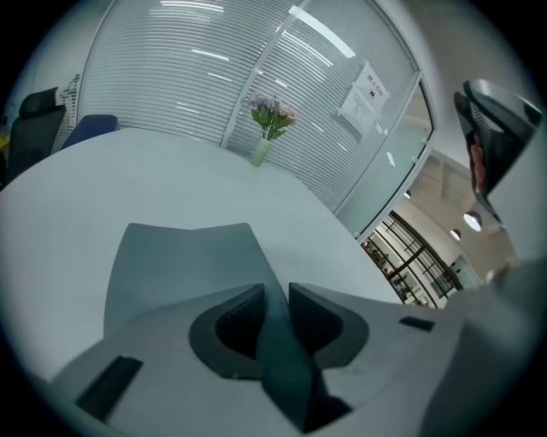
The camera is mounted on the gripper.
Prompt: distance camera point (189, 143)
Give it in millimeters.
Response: It's 456 millimeters away.

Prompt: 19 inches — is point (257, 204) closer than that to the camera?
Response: Yes.

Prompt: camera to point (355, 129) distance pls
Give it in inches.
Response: Maybe 27.6 inches.

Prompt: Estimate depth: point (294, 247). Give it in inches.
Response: About 8.4 inches from the camera.

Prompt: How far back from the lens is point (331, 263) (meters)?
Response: About 0.225 meters.

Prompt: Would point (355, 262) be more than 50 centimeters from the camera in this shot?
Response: No.

